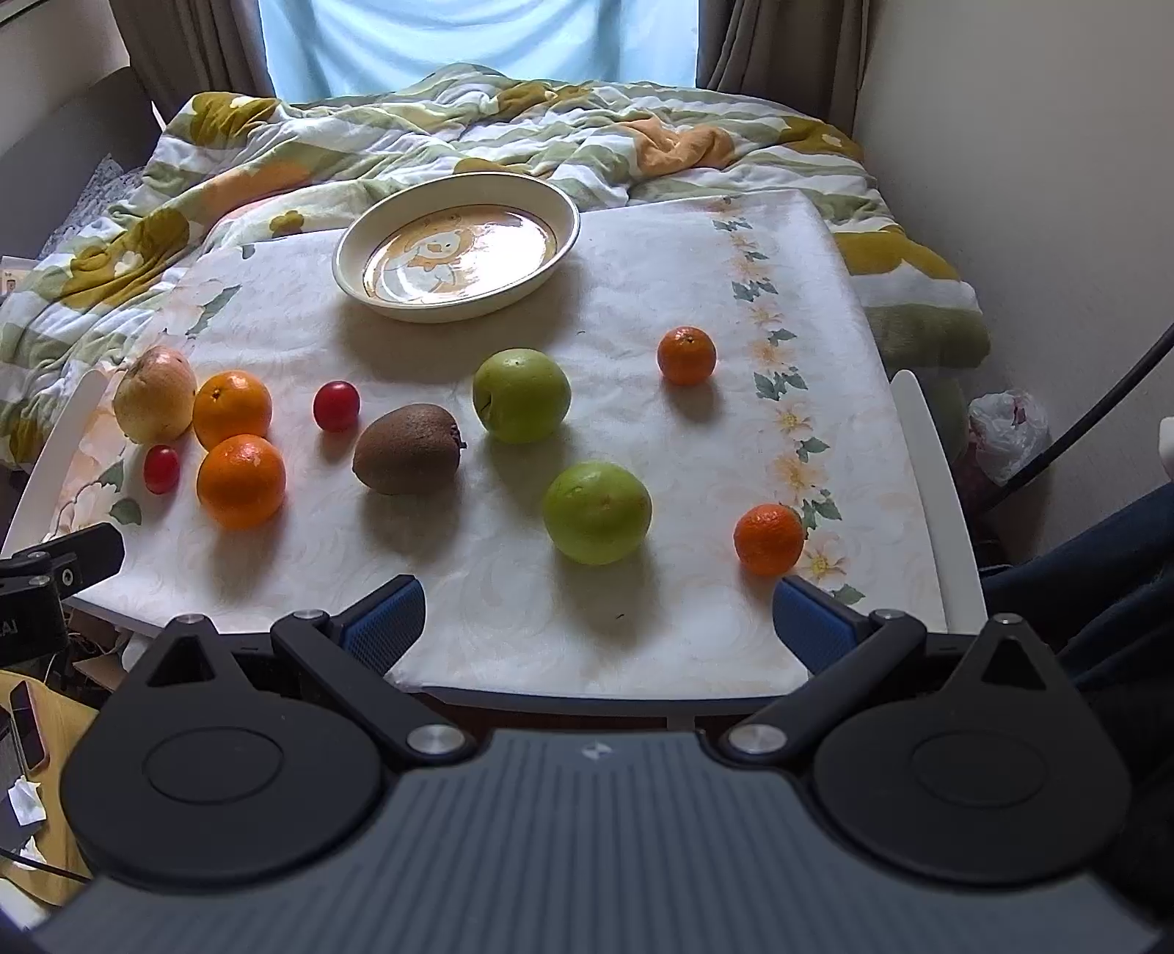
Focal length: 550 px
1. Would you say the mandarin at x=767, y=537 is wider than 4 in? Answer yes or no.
no
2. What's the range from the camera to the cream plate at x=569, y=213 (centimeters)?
41.1 cm
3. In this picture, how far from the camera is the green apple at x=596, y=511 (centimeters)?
24.8 cm
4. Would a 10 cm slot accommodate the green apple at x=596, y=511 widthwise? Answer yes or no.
yes
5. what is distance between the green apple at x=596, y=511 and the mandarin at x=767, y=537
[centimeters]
8.5 cm
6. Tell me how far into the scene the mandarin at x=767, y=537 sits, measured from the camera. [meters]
0.255 m
